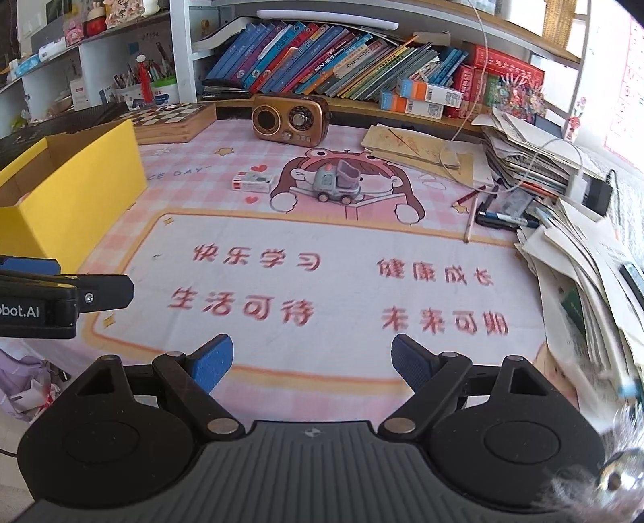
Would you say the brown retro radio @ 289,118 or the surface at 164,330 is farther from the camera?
The brown retro radio @ 289,118

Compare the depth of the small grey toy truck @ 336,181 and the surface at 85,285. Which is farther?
The small grey toy truck @ 336,181

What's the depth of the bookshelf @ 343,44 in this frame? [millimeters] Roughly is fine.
About 539 mm

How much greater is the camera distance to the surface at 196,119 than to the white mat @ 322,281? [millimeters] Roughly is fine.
About 250 mm

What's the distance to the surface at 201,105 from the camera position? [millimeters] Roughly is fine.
About 576 mm

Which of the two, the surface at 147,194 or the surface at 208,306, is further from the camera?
The surface at 147,194

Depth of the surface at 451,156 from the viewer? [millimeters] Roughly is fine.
About 500 mm

